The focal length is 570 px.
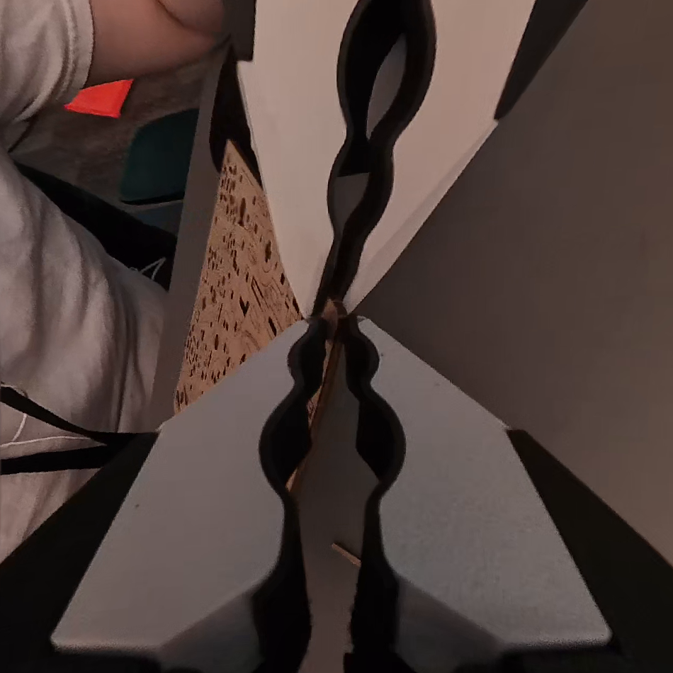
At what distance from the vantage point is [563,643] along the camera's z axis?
0.203 feet

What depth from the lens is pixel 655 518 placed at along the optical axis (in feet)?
0.709

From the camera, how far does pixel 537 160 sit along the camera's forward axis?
28.2 cm

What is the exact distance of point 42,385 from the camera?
1.190 feet

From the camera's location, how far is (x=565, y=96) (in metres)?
0.283

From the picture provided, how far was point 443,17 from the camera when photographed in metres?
0.128
